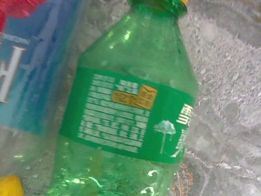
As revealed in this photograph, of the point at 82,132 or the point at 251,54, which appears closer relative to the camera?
the point at 82,132

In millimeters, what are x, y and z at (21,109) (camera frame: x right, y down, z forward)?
(-45, 5, 111)

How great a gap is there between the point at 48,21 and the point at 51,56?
15 millimetres

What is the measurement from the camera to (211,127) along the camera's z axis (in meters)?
0.17

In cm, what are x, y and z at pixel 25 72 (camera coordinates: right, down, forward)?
(-4.3, -1.0, 11.1)

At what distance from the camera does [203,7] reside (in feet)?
0.57

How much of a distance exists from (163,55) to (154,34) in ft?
0.04

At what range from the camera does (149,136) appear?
0.11 metres

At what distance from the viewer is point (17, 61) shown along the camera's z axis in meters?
0.11

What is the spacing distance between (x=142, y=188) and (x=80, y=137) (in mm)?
32

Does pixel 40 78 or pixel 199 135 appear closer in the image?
pixel 40 78

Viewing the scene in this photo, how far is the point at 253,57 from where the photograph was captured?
176 mm

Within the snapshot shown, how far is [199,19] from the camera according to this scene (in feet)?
0.57

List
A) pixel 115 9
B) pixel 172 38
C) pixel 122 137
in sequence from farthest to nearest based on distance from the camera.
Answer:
1. pixel 115 9
2. pixel 172 38
3. pixel 122 137

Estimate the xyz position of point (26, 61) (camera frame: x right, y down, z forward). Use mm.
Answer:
(-43, -15, 111)

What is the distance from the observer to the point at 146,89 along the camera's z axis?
0.11 metres

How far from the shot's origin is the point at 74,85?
120 millimetres

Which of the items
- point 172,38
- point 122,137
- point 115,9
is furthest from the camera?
point 115,9

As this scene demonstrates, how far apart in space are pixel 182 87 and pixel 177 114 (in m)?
0.01

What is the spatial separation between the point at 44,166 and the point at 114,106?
80 millimetres

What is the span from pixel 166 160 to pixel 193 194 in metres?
0.07

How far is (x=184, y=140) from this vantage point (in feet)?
0.40

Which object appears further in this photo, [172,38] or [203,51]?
[203,51]
